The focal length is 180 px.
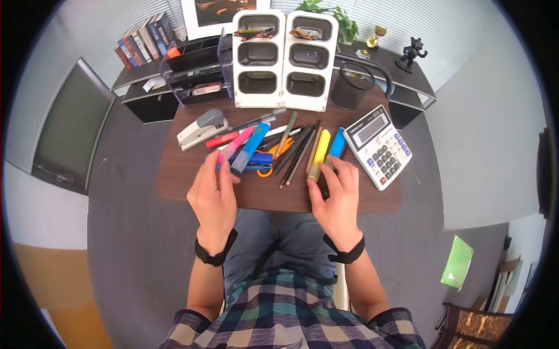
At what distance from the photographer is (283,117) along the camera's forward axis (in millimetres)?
394

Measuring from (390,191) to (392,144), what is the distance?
11.8 centimetres

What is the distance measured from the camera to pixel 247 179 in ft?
1.184

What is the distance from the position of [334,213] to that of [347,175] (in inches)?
2.85

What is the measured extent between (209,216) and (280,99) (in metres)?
0.286

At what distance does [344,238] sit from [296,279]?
0.688 feet

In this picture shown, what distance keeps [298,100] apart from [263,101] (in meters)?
0.079

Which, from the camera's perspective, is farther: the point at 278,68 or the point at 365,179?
the point at 365,179

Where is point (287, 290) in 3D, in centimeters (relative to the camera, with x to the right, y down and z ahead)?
(1.9, 25.0, 32.6)

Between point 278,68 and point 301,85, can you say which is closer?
point 278,68

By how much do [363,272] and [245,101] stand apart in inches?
17.64

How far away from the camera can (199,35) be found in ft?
2.594

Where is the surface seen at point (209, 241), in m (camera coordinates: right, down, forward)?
(-0.115, 0.111, 0.264)

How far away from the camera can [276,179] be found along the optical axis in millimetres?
361

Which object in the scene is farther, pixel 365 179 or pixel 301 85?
pixel 301 85

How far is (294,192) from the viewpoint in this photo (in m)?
0.356

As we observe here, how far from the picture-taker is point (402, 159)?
37.3 centimetres

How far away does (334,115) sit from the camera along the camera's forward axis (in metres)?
0.406

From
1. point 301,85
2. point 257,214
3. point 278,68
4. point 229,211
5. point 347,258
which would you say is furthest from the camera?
point 257,214

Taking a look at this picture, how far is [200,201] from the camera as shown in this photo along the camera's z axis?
23.5 cm

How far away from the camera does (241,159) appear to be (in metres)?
0.329

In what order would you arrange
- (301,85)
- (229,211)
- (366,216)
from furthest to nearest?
(366,216) > (301,85) > (229,211)

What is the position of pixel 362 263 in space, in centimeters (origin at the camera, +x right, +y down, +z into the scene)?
(16.6, 17.7, 29.5)
